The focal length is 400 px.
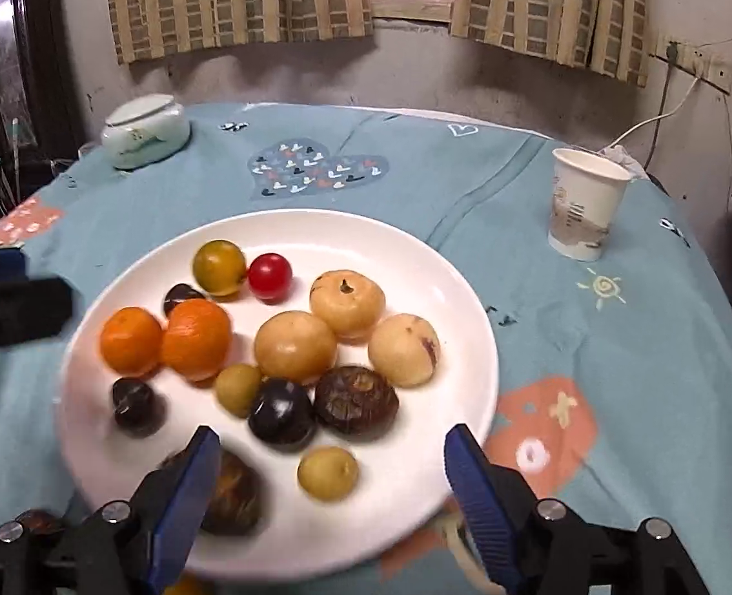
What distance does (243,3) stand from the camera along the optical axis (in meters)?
0.78

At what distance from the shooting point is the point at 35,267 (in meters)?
0.31

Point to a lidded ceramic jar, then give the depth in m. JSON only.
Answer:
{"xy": [144, 131], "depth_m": 0.442}

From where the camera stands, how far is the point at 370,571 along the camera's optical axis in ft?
0.46

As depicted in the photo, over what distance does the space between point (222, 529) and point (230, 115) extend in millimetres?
608

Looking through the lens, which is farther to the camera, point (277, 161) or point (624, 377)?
point (277, 161)

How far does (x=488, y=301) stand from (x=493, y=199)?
6.15 inches

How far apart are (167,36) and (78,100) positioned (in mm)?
676

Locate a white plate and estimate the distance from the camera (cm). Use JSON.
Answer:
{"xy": [276, 218], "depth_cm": 29.6}

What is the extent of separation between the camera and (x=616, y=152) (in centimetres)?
47.6

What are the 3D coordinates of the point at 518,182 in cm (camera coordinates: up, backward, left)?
(13.1, -41.4, -17.3)

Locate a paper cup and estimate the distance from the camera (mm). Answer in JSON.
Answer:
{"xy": [586, 205], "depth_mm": 279}

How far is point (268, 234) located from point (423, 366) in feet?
0.53

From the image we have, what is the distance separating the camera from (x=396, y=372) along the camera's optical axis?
205 mm

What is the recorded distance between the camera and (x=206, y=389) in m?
0.21

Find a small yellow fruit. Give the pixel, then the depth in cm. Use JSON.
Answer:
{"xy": [328, 473], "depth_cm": 15.8}

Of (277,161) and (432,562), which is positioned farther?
(277,161)

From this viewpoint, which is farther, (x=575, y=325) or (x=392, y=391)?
(x=575, y=325)

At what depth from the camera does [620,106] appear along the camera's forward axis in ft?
2.55

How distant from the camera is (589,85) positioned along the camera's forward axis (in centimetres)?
78.0

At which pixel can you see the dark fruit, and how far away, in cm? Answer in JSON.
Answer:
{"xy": [231, 493], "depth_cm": 14.5}

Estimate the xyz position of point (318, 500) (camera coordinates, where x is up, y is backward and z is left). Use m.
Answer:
(-0.094, -0.166, 0.021)
